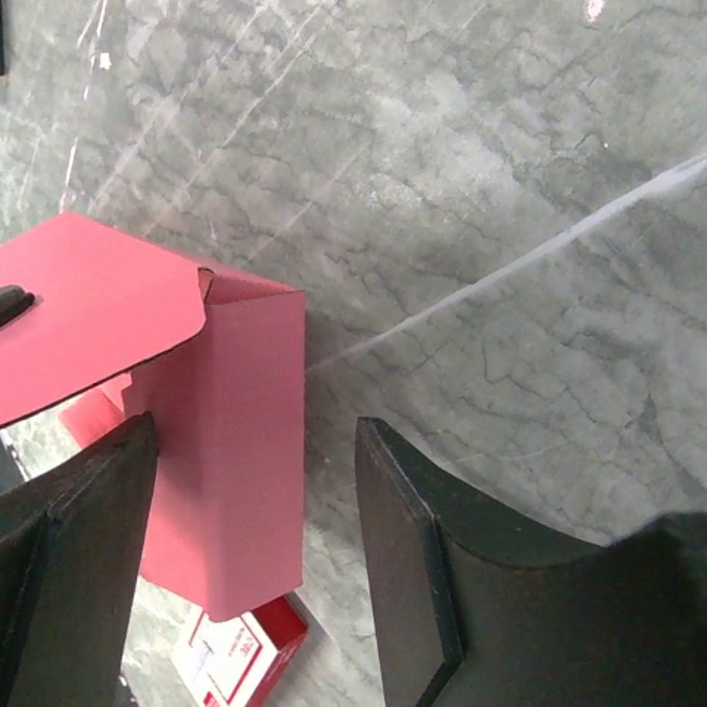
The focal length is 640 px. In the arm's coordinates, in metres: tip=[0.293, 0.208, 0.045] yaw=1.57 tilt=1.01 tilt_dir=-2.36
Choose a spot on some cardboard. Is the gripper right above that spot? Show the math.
Cardboard: at (150, 323)
Where the gripper would land: (256, 430)
Error right in the picture ~ 0.000 m
Error up in the picture ~ 0.029 m
Picture right, in the arm's axes = (cos(yaw), sin(yaw)) = (cos(1.57), sin(1.57)) = (0.001, 1.000)
Picture up, in the arm's axes = (-sin(yaw), cos(yaw)) = (-1.000, 0.001)
Move = error right * picture right + error up * picture up = 0.000 * (0.001, 1.000) + 0.029 * (-1.000, 0.001) = (-0.029, 0.000) m
New position = tip + move = (0.293, 0.208) + (-0.029, 0.000) = (0.264, 0.208) m
Length of the move = sqrt((-0.029)**2 + 0.000**2) = 0.029 m
Lined up (within 0.02 m)? 0.029 >= 0.02, so no
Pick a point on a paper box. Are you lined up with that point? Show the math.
Paper box: at (231, 654)
Where the gripper would land: (256, 430)
Error right in the picture ~ -0.041 m
Error up in the picture ~ -0.097 m
Picture right, in the arm's axes = (cos(yaw), sin(yaw)) = (cos(1.57), sin(1.57)) = (0.001, 1.000)
Picture up, in the arm's axes = (-sin(yaw), cos(yaw)) = (-1.000, 0.001)
Move = error right * picture right + error up * picture up = -0.041 * (0.001, 1.000) + (-0.097) * (-1.000, 0.001) = (0.097, -0.041) m
New position = tip + move = (0.293, 0.208) + (0.097, -0.041) = (0.390, 0.167) m
Length of the move = sqrt(0.097**2 + (-0.041)**2) = 0.105 m
Lined up (within 0.02 m)? 0.105 >= 0.02, so no
